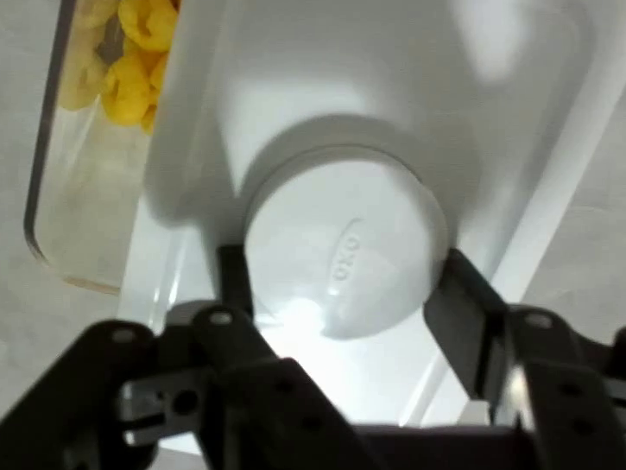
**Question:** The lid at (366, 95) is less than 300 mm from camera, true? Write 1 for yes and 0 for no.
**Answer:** 1

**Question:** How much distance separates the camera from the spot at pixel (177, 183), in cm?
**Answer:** 16.1 cm

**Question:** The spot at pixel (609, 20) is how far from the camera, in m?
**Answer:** 0.153 m

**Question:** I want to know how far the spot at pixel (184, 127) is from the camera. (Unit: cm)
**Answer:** 15.5 cm

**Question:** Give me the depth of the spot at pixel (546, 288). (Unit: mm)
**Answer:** 446 mm

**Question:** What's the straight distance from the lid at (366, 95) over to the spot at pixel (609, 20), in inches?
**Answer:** 2.2 in

